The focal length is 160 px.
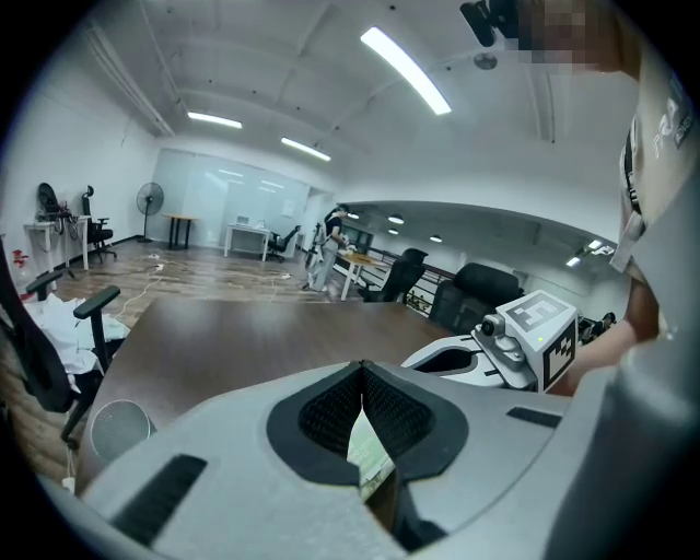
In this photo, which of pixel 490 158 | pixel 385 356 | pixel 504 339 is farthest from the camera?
pixel 490 158

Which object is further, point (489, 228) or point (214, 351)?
point (489, 228)

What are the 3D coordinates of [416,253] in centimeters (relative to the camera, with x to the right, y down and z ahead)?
(62.5, -28.5, 167.2)

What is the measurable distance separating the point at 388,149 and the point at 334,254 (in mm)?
2972

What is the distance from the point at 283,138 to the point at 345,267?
3667 millimetres

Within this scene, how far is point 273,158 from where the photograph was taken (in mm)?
3593

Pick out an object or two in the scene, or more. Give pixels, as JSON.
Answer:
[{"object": "standing fan", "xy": [146, 201]}]

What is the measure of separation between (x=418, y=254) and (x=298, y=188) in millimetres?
4185

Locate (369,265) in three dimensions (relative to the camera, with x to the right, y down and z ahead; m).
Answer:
(0.206, -0.247, 2.687)

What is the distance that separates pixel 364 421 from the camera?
20.8 cm

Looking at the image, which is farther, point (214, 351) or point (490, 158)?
point (490, 158)

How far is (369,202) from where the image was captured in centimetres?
404.1

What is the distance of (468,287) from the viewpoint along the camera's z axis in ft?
2.66

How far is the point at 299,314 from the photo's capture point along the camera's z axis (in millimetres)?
571

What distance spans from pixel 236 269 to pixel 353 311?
3.03m

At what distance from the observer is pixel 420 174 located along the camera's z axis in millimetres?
2780

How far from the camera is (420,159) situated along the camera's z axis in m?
2.74

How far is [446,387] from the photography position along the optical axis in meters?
0.06
